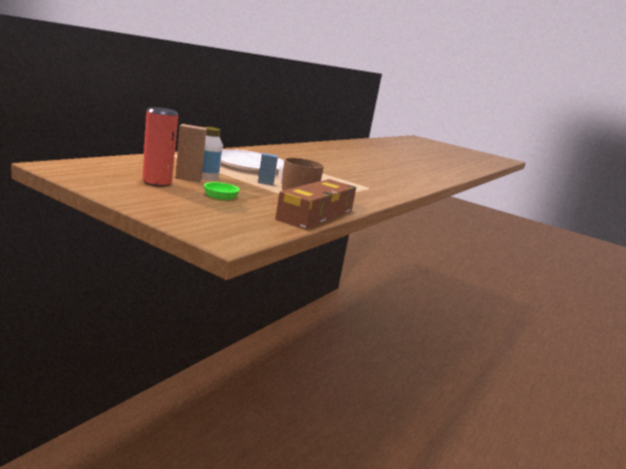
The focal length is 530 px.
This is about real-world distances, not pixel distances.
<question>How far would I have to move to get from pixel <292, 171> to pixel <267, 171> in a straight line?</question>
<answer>About 9 cm</answer>
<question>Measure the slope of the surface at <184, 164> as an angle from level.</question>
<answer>About 90 degrees</answer>
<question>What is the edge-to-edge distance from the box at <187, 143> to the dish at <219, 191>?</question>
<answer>About 5 cm</answer>
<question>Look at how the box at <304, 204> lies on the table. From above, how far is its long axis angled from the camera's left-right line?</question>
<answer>About 61 degrees</answer>
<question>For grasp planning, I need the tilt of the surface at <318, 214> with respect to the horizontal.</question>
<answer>About 90 degrees</answer>
